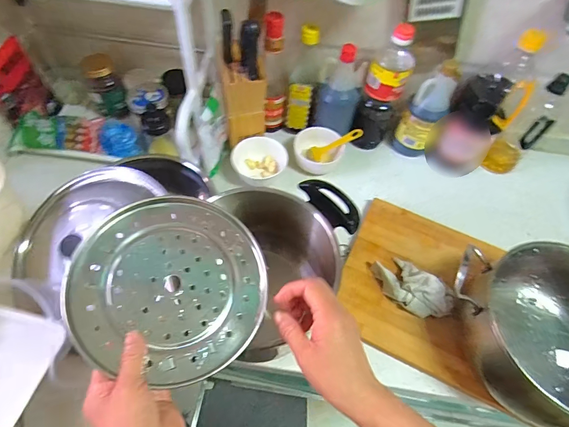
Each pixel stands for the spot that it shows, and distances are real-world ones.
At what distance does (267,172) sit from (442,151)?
370 mm

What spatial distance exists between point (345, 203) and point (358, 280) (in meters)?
0.16

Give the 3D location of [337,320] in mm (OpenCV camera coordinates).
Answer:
(50, 100, 330)

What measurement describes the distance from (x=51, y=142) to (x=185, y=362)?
1.947ft

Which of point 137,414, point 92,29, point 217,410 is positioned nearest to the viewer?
point 137,414

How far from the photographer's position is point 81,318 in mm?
324

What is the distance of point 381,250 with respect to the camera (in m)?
0.67

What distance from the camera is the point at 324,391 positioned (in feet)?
1.02

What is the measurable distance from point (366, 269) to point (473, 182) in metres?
0.34

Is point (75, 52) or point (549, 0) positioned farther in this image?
point (75, 52)

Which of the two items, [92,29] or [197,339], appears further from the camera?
[92,29]

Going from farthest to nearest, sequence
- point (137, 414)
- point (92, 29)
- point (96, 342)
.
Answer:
point (92, 29), point (96, 342), point (137, 414)

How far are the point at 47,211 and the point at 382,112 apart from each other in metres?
0.66

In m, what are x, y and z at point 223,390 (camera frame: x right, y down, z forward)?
(-0.197, 0.571, 1.132)

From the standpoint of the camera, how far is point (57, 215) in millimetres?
605

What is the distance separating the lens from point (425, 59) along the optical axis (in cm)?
71.2

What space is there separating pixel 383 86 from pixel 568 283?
1.431ft

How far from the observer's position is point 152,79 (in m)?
0.76

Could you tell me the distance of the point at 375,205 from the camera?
0.70m

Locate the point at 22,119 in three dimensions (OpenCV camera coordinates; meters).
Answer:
(-0.521, -0.187, 0.692)

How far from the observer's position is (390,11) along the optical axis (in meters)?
0.62

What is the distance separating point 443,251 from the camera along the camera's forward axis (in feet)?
2.18
